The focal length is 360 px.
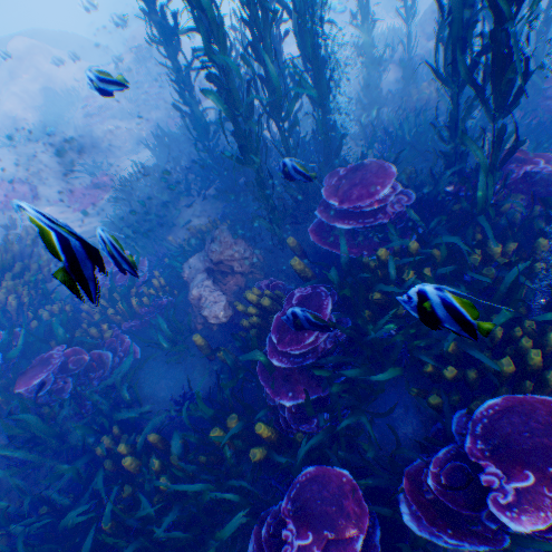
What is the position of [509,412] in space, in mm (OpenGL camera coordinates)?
(2035, -1202, -3118)

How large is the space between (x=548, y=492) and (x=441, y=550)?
1320 millimetres

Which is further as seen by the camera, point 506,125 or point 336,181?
point 506,125

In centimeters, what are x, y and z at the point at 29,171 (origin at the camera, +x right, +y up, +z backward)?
(-1143, 479, -1651)

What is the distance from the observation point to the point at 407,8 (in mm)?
11104

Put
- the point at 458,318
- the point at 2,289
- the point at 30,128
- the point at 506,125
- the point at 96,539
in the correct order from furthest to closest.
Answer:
the point at 30,128 → the point at 506,125 → the point at 2,289 → the point at 96,539 → the point at 458,318

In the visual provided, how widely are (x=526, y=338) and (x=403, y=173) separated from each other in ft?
11.7

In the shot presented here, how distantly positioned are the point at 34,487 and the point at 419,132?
10.6 m

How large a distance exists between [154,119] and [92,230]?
30.5 ft

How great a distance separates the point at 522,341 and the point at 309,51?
17.1 feet

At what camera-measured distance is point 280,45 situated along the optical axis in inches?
305

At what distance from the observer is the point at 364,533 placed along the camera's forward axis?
3.24m

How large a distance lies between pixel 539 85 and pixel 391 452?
8.70 metres

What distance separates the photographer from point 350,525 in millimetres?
3251

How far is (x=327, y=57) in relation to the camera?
6.93 m

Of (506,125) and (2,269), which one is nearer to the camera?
(2,269)

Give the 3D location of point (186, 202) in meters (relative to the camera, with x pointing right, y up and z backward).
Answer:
(-2.75, 2.21, -11.00)

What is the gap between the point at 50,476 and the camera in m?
4.77

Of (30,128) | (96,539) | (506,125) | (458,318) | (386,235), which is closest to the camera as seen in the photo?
(458,318)

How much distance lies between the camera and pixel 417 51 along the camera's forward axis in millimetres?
13986

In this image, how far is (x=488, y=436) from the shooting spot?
119 inches

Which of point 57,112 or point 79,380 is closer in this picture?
point 79,380

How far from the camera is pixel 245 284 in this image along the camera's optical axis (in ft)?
23.6
